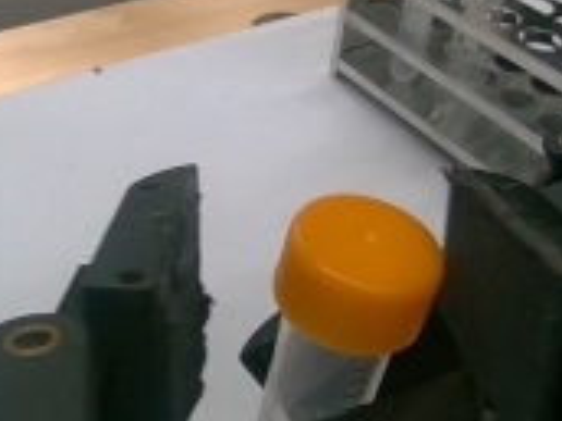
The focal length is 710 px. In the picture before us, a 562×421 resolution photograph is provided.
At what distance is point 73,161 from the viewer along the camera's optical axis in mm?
330

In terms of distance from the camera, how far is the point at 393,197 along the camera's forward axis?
33.4cm

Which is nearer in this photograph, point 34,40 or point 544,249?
point 544,249

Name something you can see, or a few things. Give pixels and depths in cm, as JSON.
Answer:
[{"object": "tube", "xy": [328, 347], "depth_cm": 9.4}]

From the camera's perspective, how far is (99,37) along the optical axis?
0.46 meters

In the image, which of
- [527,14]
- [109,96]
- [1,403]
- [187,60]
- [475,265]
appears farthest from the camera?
[187,60]

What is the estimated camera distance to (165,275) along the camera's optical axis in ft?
0.25

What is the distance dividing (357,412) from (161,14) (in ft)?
1.41

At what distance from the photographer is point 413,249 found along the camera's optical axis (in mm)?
86

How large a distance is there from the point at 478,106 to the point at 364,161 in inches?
2.34

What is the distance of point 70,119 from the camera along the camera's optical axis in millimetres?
354

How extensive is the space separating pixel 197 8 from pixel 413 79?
19.7 cm

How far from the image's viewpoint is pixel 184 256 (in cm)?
8.8

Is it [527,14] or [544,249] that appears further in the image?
[527,14]

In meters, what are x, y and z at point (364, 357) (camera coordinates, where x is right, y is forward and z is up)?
(0.011, 0.095, -0.020)

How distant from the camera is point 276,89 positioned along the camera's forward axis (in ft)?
1.28

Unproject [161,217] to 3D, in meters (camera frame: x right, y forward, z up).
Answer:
(-0.015, 0.091, -0.001)

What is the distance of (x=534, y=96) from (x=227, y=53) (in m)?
0.18
